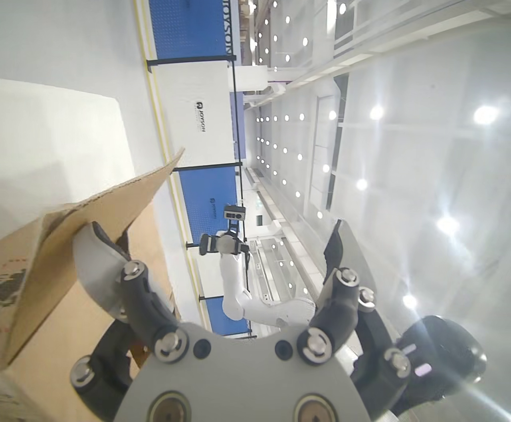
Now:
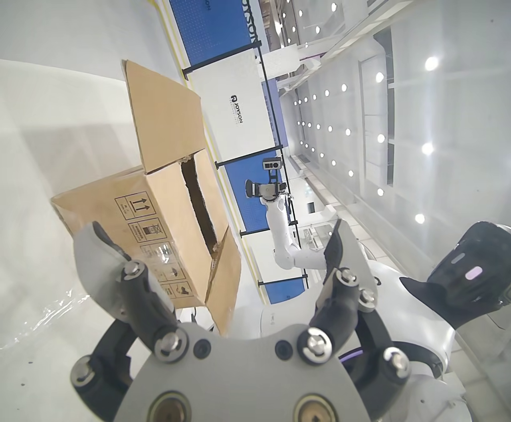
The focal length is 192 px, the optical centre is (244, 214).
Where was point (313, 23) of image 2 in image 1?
[285, 51]
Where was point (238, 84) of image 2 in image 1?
[205, 91]
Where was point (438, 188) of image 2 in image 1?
[367, 220]
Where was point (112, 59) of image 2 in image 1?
[59, 32]
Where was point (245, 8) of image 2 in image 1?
[225, 16]
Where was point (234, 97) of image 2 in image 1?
[199, 104]
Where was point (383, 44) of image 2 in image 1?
[340, 86]
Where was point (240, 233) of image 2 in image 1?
[186, 245]
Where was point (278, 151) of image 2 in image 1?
[236, 167]
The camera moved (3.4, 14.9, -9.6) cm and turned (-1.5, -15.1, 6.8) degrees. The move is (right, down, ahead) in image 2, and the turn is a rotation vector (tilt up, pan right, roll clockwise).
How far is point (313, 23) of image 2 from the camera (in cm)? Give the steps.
In image 1: (285, 51)
Lens distortion: too large to triangulate
Depth by eye ~ 497.9 cm
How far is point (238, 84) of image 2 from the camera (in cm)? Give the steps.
In image 1: (205, 91)
Lens distortion: small
Without the rotation = (205, 91) rotated by (1.5, 15.1, -6.8) degrees = (241, 90)
Disparity in y = 90 - 84 = 6 px, too small to triangulate
Depth by eye ~ 264.8 cm
